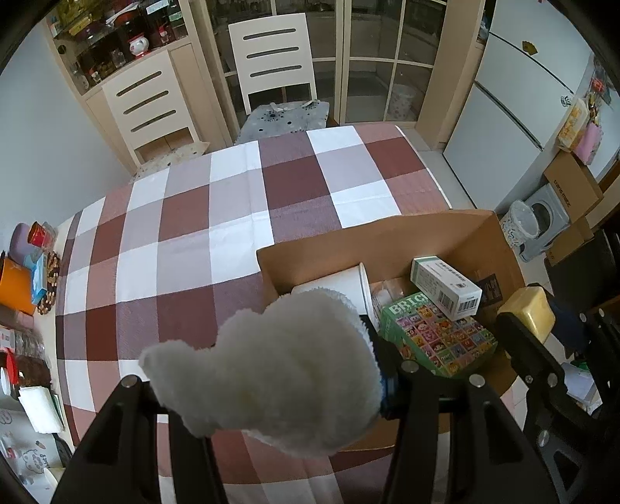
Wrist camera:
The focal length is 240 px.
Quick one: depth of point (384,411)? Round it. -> about 7cm
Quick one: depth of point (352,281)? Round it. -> about 20cm
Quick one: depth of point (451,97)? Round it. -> about 95cm
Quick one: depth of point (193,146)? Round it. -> about 87cm
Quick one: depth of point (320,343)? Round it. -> about 7cm
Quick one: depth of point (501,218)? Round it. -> about 108cm
